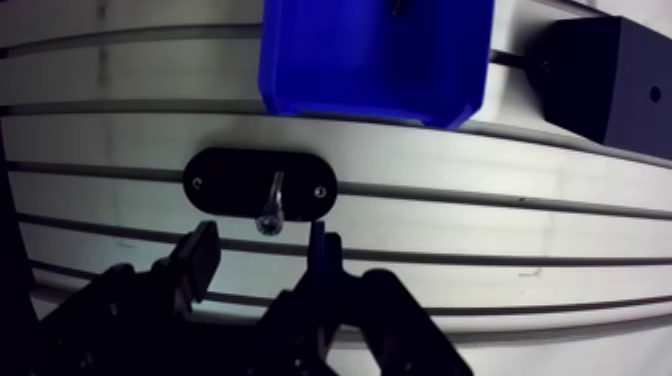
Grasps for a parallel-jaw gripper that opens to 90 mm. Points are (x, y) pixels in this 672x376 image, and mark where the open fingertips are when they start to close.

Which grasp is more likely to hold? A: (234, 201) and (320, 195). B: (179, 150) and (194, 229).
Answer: A

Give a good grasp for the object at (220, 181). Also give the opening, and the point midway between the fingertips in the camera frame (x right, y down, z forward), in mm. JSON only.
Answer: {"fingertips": [[211, 140], [317, 239]], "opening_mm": 90, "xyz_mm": [-40, -4, 230]}

